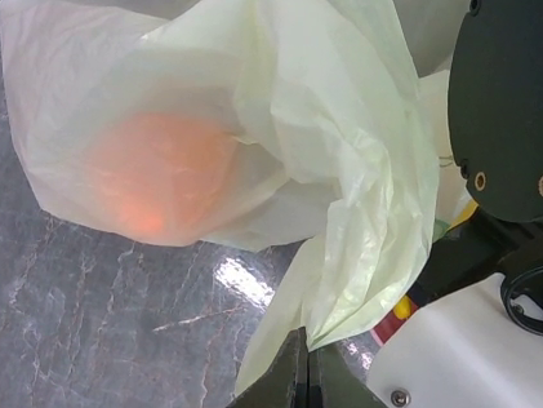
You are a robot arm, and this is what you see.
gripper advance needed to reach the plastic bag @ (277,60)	1.8 inches.
